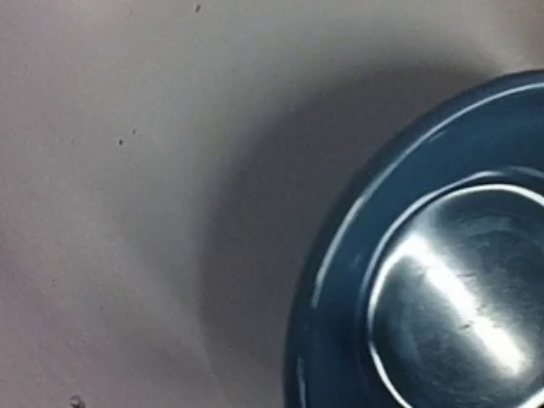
[INFO] the spot at (255,106) camera distance: 13 centimetres
[INFO] the spot at (337,252) distance from lens: 9 centimetres
[INFO] depth to the spot at (526,278): 13 centimetres
[INFO] lens-to-spot at (142,176) distance: 13 centimetres
